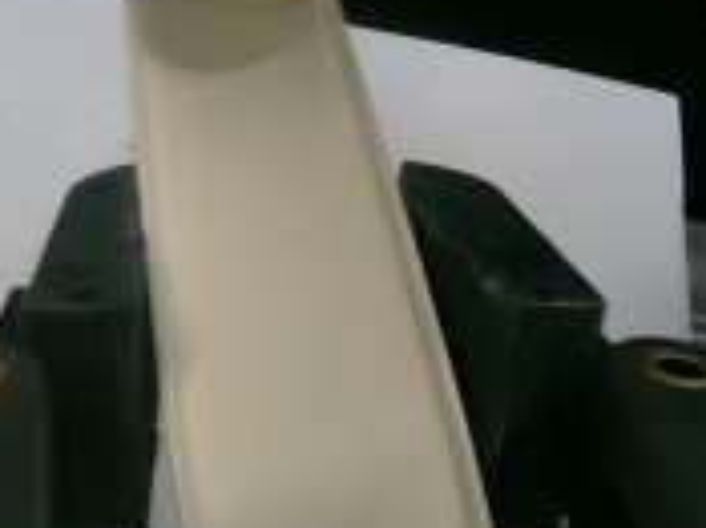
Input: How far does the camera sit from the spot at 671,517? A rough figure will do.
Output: approx. 68 millimetres
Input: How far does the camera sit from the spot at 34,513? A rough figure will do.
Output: approx. 58 millimetres
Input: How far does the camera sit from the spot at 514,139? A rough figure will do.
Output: approx. 380 millimetres
